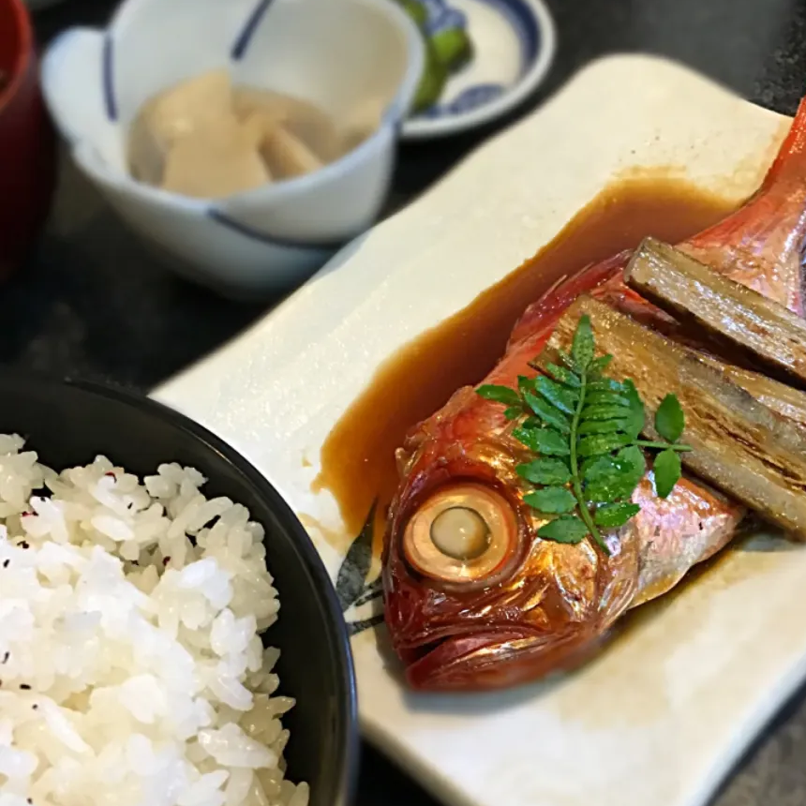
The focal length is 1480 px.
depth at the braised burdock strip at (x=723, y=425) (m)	0.31
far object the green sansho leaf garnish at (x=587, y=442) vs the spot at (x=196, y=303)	spot at (x=196, y=303)
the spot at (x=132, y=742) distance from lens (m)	0.24
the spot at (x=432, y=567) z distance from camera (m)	0.29
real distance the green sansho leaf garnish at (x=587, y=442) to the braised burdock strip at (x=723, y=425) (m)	0.03
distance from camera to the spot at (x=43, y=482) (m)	0.27
